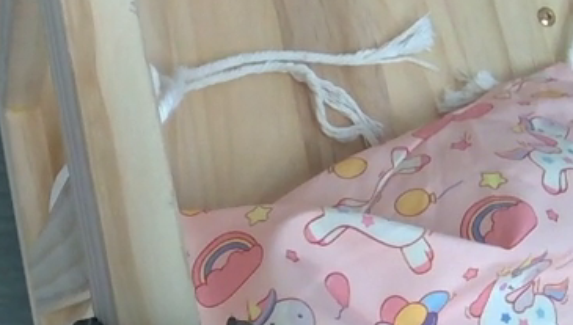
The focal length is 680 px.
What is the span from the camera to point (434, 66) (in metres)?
0.397

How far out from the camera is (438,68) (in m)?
0.399

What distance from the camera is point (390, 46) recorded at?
387mm

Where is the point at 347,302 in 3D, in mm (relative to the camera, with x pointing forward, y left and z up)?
(274, -24, -56)

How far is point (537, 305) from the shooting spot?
0.306 metres

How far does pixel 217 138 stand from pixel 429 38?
135 mm

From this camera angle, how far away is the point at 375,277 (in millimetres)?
279

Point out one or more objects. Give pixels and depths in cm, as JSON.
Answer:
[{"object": "side rail", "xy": [113, 101], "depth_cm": 13.5}]

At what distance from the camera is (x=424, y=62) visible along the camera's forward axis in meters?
0.396

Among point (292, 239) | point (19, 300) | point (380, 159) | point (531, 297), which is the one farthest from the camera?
point (19, 300)

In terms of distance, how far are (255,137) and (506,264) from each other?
0.430 feet

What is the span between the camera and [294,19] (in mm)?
376

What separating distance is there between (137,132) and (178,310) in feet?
0.119

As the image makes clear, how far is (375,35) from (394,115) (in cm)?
4.6

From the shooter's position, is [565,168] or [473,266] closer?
[473,266]

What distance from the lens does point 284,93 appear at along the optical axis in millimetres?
361

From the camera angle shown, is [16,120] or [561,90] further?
[561,90]

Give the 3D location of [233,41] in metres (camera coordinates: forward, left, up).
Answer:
(0.360, 0.029, 0.062)
